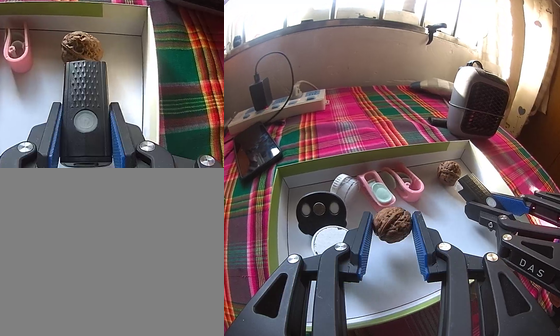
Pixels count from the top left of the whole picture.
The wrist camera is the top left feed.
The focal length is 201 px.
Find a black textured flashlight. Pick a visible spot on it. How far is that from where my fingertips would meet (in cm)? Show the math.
Where the fingertips would meet: at (84, 113), depth: about 12.9 cm
Black textured flashlight: at (85, 100), depth: about 11.2 cm
Ahead = object depth - fingertip depth = 11.2 - 12.9 = -1.7 cm
Right of the fingertips: about 0.0 cm
Down from the fingertips: about -1.2 cm
Straight-line distance = sqrt(ahead^2 + right^2 + down^2) = sqrt((-1.7)^2 + 0.0^2 + (-1.2)^2) = 2.1 cm
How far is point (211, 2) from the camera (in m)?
0.170
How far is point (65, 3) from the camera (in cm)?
15.8
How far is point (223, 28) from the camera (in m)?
0.179
